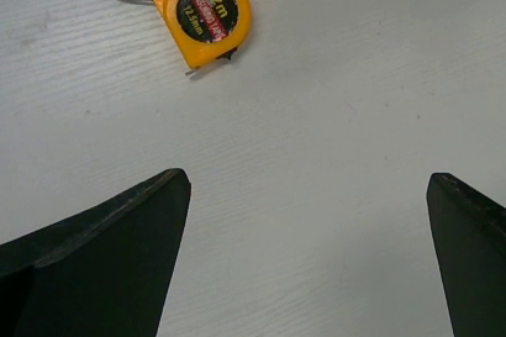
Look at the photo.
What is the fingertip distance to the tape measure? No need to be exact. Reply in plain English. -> 0.20 m.
